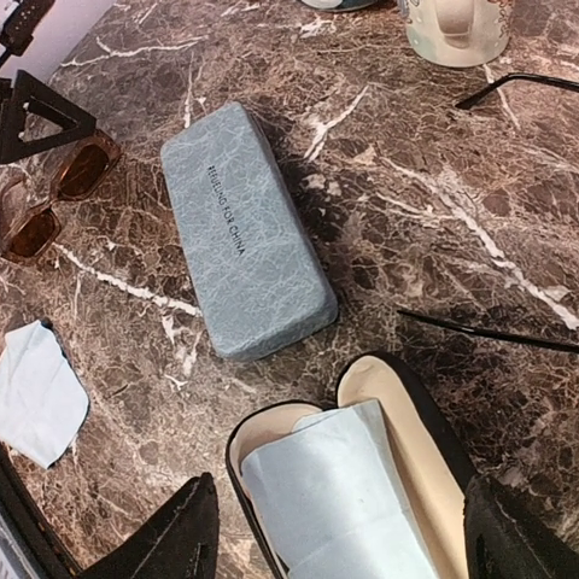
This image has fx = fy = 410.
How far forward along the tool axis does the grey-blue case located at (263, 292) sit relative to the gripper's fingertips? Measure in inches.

4.6 inches

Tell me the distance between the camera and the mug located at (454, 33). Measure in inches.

7.3 inches

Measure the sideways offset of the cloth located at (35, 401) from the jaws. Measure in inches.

Left: 9.8 inches

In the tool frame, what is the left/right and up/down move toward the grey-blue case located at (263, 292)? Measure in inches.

Left: 1.5 inches / up: 0.0 inches

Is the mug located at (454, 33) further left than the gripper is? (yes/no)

No

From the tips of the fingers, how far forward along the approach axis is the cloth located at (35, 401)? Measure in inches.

5.5 inches

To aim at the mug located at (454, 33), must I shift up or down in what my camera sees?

Up

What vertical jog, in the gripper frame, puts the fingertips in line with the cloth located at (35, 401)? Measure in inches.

Down: 4.3 inches

